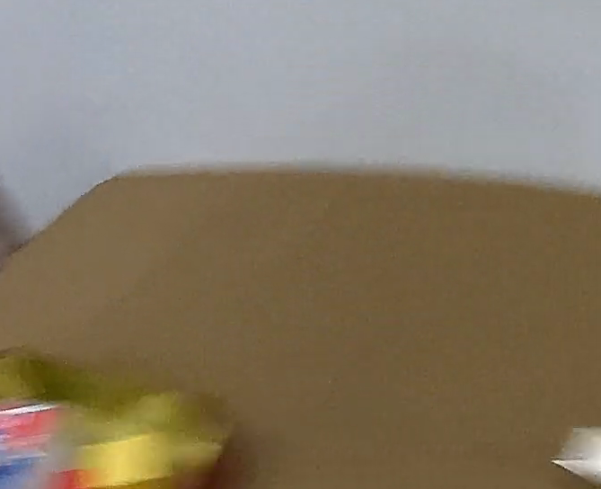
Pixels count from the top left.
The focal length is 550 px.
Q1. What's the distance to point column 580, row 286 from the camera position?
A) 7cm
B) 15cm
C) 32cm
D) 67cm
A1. C

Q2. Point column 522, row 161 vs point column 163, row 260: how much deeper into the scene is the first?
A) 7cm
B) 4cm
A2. A

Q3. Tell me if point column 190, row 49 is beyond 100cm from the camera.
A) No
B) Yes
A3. A

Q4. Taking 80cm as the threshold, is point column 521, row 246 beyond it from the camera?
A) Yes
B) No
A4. B

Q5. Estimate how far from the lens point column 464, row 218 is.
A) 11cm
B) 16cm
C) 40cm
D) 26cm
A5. C

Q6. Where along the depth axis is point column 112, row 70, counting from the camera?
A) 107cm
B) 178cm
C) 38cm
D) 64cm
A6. D

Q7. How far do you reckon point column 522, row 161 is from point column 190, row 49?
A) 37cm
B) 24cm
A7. A

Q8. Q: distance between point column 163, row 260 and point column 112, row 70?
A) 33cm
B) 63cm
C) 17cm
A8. A

